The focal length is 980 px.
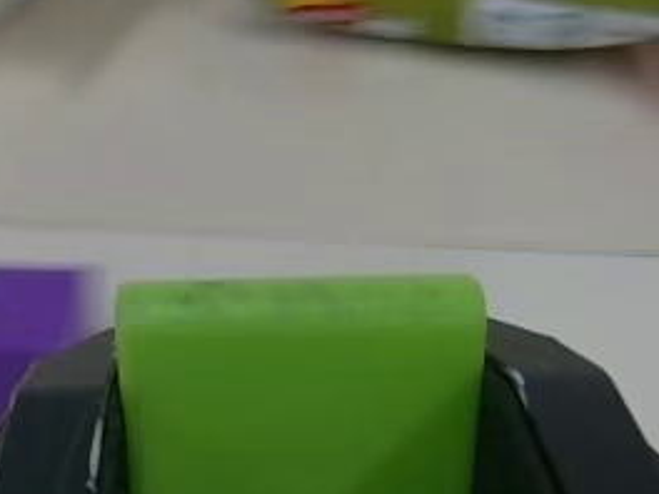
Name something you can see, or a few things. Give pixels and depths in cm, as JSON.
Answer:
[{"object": "light green block", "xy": [303, 442], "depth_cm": 7.9}]

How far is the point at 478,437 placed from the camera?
8.1 cm

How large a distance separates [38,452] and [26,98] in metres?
0.29

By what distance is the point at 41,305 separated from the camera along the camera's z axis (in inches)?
8.25

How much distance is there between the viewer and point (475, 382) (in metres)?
0.08

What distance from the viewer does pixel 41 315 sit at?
206mm

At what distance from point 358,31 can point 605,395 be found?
1.032 ft

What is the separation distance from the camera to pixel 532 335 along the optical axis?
0.269 ft

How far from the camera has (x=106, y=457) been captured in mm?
69

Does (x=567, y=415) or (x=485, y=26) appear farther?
(x=485, y=26)

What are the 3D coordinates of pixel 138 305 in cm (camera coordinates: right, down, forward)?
(-1.5, 0.5, 7.6)

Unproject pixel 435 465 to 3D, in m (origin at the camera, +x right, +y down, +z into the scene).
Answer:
(0.008, 0.018, 0.082)

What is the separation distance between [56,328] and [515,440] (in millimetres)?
149

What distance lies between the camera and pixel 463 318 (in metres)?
0.08

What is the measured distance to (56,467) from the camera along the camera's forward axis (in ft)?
0.21

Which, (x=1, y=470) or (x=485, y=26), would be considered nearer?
(x=1, y=470)
